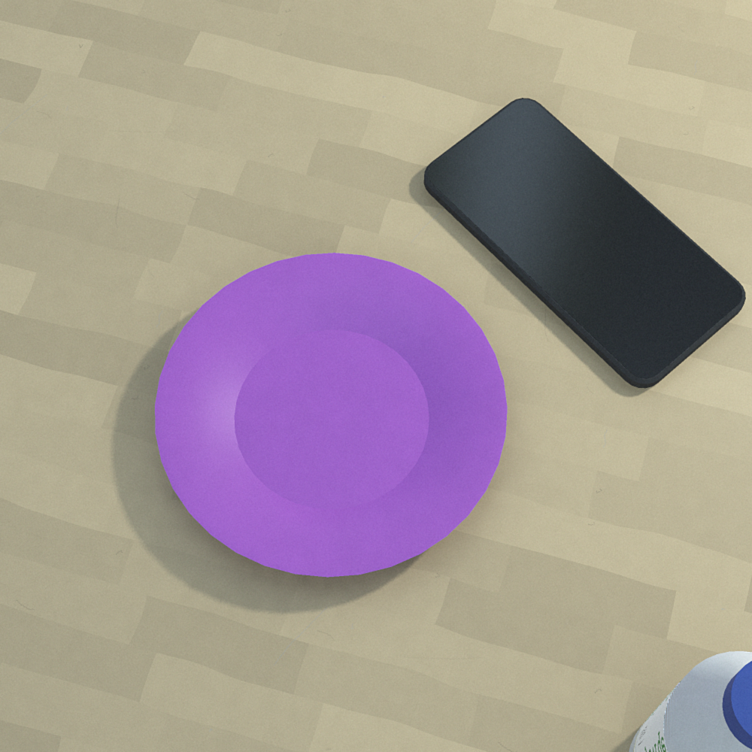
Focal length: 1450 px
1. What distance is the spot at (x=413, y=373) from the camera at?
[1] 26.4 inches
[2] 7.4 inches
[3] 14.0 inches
1
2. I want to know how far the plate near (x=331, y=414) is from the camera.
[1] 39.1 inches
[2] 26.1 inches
2
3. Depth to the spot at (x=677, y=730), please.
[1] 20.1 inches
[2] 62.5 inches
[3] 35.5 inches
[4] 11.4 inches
1
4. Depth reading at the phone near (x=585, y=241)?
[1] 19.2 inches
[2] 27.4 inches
2
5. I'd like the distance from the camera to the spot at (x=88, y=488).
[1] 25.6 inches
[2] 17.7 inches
1
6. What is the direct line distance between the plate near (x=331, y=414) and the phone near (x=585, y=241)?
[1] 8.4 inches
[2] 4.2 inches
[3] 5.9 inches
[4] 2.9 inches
3
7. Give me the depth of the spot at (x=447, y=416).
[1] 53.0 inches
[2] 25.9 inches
2
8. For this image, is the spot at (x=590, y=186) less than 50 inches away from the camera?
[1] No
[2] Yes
2
